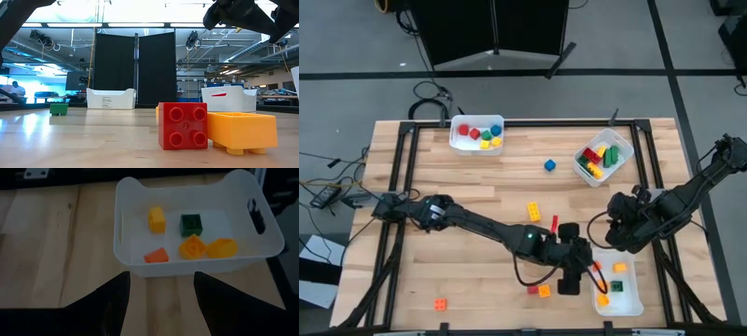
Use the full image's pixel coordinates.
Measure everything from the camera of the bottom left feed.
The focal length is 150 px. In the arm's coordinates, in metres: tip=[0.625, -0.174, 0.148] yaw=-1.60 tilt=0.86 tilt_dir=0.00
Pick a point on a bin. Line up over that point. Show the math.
Bin: at (126, 229)
Where the gripper would land: (161, 308)
Offset right in the picture ≈ -0.056 m
Offset up in the picture ≈ 0.127 m
Picture right, in the arm's axes = (cos(yaw), sin(yaw)) = (cos(-1.60), sin(-1.60)) = (-0.029, -1.000)
Picture up, in the arm's axes = (-sin(yaw), cos(yaw)) = (1.000, -0.029)
Move = offset right * picture right + offset up * picture up = -0.056 * (-0.029, -1.000) + 0.127 * (1.000, -0.029) = (0.129, 0.052) m
New position = tip + move = (0.625, -0.174) + (0.129, 0.052) = (0.754, -0.122) m
Length of the move = sqrt(0.129^2 + 0.052^2) = 0.139 m
Lined up before moving (within 0.02 m)? 0.139 >= 0.02, so no
